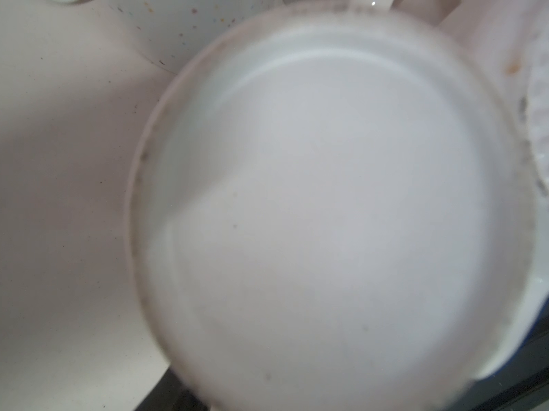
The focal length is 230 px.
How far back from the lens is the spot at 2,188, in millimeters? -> 118 millimeters.
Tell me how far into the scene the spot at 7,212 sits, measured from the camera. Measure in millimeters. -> 119 millimeters.
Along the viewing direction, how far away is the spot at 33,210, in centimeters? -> 12.1 centimeters.
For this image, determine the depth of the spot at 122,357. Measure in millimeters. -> 134 millimeters.
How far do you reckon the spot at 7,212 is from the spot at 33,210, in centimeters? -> 1.4 centimeters.
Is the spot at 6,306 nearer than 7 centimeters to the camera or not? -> Nope.
